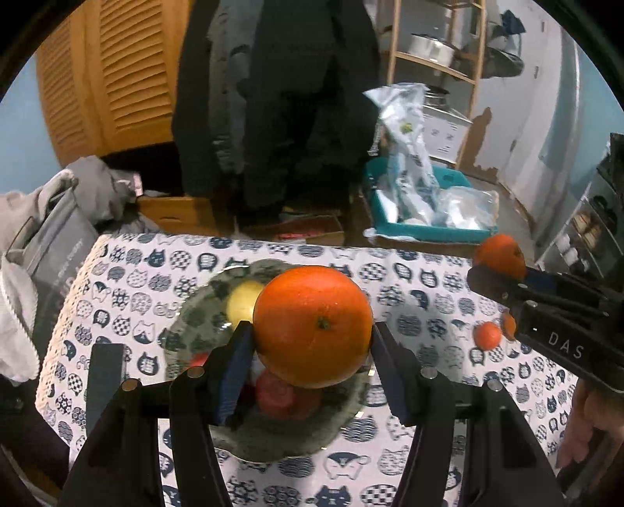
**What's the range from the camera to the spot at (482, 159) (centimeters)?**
about 133.2 cm

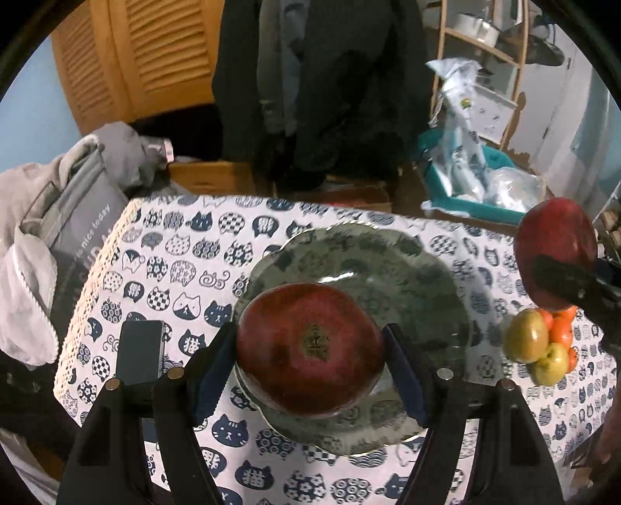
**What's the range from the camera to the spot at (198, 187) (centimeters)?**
about 74.3 cm

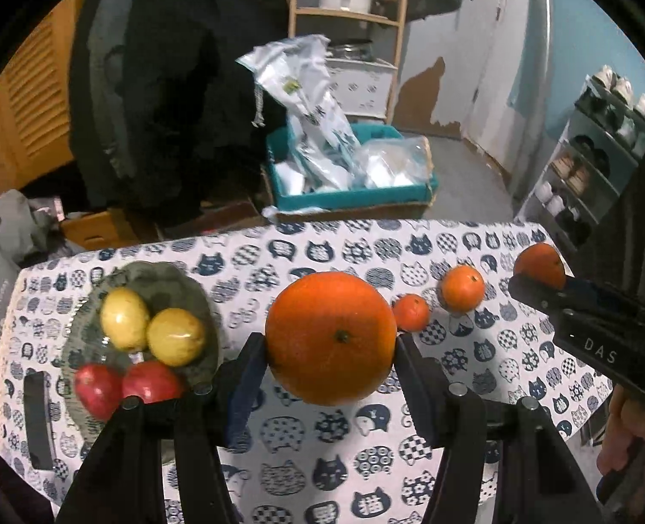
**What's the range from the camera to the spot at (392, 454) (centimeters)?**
about 20.7 cm

